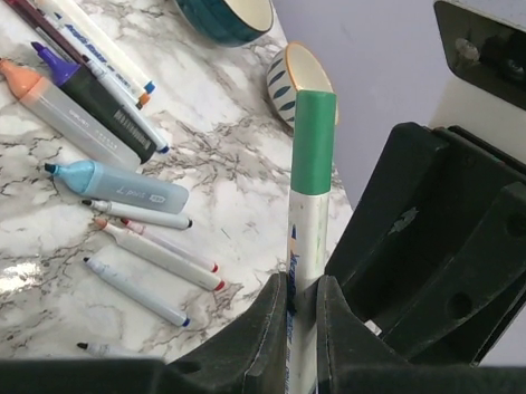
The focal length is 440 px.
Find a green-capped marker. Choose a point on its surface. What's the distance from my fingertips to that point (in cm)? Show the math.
Where the fingertips would meet: at (305, 288), depth ~ 14.9 cm
Green-capped marker: at (315, 115), depth ~ 12.4 cm
Forward = object depth - fingertip depth = 12.4 - 14.9 = -2.5 cm
Right of the fingertips ~ 0.4 cm
Down from the fingertips ~ -5.2 cm
Total distance = sqrt(forward**2 + right**2 + down**2) = sqrt((-2.5)**2 + 0.4**2 + (-5.2)**2) = 5.8 cm
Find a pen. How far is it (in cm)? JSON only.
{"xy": [116, 280], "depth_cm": 27.6}
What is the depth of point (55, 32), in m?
0.293
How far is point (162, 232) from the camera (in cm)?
33.0
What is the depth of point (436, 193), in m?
0.172
